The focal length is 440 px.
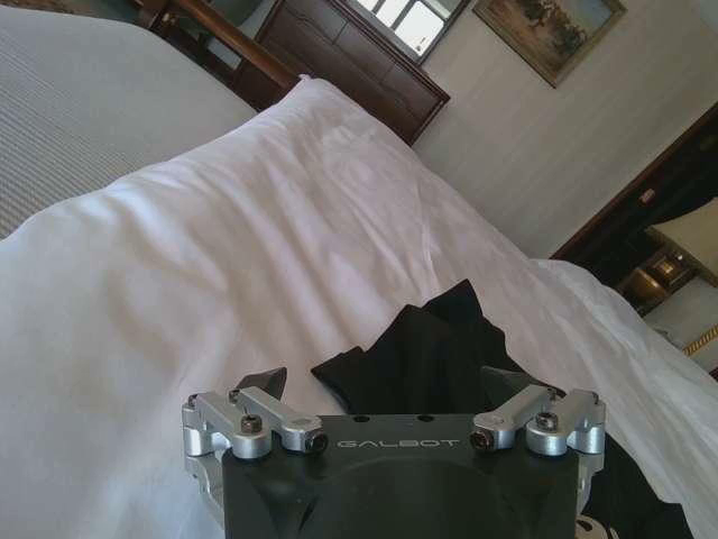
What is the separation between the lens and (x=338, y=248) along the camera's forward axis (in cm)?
44.3

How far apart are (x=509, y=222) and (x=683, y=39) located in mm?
1621

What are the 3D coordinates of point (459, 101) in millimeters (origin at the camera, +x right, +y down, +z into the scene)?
(699, -1246, 3155)

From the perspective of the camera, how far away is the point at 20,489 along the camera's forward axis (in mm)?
135

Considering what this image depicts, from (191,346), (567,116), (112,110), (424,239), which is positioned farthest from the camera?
(567,116)

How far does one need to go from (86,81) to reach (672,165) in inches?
145.11

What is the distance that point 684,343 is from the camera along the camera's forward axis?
2.23 meters

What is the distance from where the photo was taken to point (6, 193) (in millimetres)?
459

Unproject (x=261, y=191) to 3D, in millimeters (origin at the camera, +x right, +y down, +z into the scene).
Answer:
(-96, -81, 426)

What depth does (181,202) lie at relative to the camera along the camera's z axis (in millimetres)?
324

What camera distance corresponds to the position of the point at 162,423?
0.18m

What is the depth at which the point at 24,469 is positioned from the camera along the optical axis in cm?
13.8

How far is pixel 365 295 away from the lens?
15.88 inches

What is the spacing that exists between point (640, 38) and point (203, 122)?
3.23 meters

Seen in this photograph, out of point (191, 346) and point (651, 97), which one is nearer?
point (191, 346)

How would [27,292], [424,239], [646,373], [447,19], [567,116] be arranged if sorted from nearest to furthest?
1. [27,292]
2. [424,239]
3. [646,373]
4. [447,19]
5. [567,116]

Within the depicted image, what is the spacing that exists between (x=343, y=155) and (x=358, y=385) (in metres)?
0.58

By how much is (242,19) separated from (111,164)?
273.2cm

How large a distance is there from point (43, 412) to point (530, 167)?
11.768 feet

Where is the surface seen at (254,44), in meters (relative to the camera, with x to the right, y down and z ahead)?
(-0.323, -0.697, 1.323)

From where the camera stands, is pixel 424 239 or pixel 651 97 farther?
pixel 651 97

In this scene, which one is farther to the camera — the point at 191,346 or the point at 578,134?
the point at 578,134

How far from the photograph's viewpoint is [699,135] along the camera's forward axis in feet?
10.14
